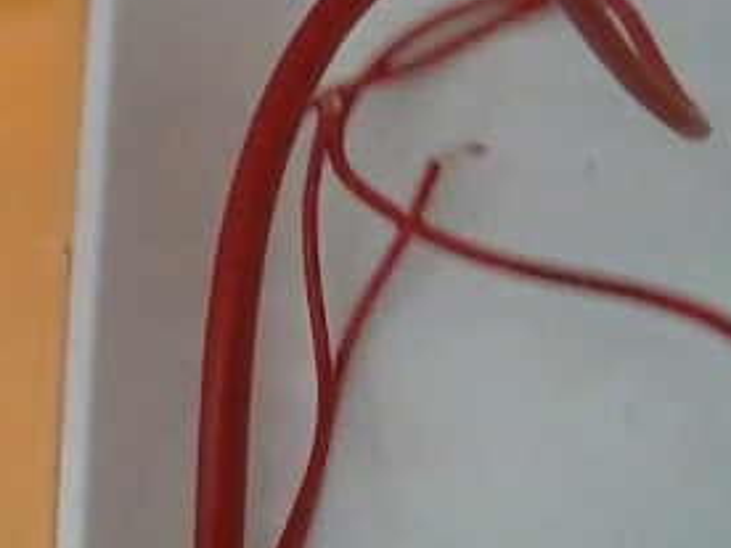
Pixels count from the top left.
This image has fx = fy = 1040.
the camera and the point at (30, 364) more than 10 centimetres apart? Return a boolean.
=> true
Now find how far the point at (470, 86) is from the point at (509, 258). Report lengths in cm. No need to be exact. Spell it out.
=> four centimetres
Determine whether the point at (509, 258) or the point at (237, 292) is closer to the camera.
=> the point at (237, 292)
Give an estimate of the distance between the point at (335, 197) and the point at (464, 409). Report lengths in cm. No need to be exact. Spell it out.
=> five centimetres
